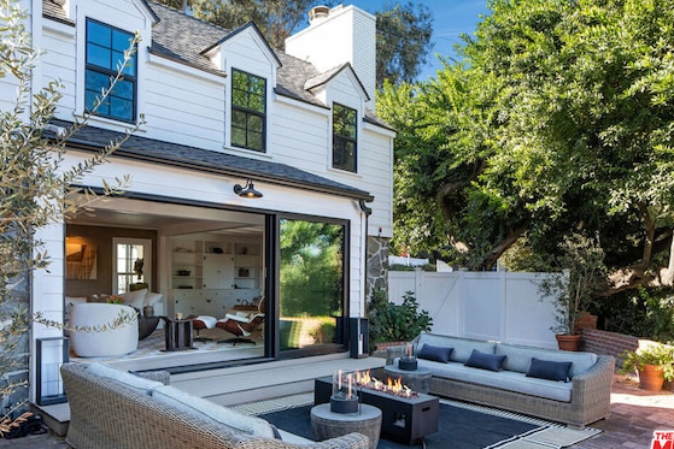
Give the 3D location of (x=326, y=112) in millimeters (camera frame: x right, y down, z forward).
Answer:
(-227, -2319, 10691)

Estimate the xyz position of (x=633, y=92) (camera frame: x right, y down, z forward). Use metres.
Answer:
(4.53, -2.03, 8.04)

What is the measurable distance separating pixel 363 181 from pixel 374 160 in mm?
639

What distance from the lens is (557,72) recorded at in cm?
919

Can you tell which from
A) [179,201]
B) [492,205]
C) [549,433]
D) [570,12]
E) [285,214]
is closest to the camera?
[549,433]

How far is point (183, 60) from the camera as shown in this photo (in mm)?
8474

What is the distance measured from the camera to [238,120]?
9.29 m

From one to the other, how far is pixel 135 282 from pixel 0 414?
7532 mm

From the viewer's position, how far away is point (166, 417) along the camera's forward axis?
347cm

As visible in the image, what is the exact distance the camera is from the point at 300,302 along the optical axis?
8285 mm

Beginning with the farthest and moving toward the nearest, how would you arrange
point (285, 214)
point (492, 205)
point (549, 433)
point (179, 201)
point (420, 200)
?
point (420, 200) > point (492, 205) > point (285, 214) > point (179, 201) > point (549, 433)

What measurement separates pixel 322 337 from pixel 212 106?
4378mm

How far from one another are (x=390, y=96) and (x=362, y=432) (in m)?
12.2

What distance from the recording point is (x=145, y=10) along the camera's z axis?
818 cm

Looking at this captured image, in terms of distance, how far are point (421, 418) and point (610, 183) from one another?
6102 mm

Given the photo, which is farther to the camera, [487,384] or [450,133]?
[450,133]

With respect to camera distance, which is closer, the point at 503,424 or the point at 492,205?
the point at 503,424

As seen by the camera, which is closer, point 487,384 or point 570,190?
point 487,384

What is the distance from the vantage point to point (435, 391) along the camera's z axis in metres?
7.15

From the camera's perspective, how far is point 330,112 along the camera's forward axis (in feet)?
35.6

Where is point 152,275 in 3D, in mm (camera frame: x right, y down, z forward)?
(-4578, 1255, 12780)

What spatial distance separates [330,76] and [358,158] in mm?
1827

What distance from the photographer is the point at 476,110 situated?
12.3 meters
